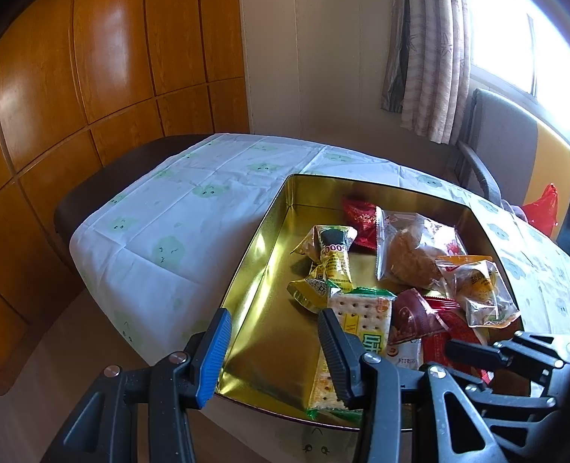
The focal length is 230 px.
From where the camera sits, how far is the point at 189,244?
0.938 ft

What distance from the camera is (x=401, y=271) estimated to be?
0.711ft

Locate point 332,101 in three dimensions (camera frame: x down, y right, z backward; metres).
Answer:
(-0.829, 0.307, -1.281)

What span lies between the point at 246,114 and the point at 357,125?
0.84m

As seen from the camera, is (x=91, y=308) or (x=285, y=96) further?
(x=285, y=96)

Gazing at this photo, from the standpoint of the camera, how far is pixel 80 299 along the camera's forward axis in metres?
0.80

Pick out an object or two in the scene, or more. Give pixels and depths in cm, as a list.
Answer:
- desk (189, 215): 33.9 cm

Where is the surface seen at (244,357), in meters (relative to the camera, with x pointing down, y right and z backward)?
(0.107, -0.034, -0.174)

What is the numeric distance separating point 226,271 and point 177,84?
49.19 inches

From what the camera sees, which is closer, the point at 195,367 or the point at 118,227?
the point at 195,367

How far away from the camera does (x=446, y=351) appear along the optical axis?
0.14 meters

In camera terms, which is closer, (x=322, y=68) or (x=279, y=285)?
(x=279, y=285)

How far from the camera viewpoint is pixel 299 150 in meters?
0.52

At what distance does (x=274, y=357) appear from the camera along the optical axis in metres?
0.18

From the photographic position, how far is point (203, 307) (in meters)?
0.21

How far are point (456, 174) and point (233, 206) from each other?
127.2cm

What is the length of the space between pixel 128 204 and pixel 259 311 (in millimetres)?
357

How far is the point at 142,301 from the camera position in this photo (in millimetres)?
216
